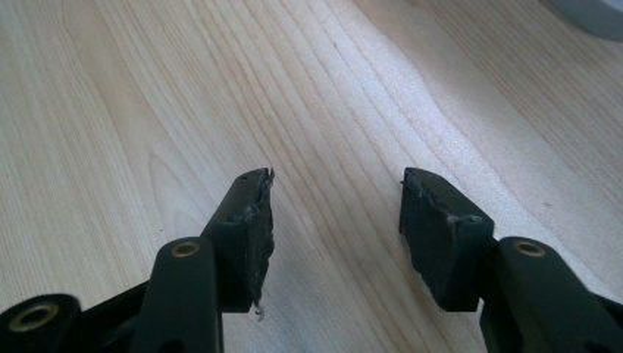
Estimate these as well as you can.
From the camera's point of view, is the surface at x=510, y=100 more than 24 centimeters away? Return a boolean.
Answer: False
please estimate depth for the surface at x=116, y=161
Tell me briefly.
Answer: 15.1 centimeters from the camera.
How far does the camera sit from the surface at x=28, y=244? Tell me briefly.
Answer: Looks like 15.7 centimeters.
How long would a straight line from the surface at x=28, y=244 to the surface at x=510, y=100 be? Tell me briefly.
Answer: About 22.3 centimeters, straight-line.
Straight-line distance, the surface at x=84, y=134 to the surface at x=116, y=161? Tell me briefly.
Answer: 2.6 centimeters or so.
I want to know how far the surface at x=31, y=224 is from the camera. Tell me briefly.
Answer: 15.9 centimeters from the camera.
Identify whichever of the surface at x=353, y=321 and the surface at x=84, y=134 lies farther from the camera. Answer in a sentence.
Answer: That's the surface at x=84, y=134.
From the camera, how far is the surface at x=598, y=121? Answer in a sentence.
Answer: It's about 10.3 centimeters away.
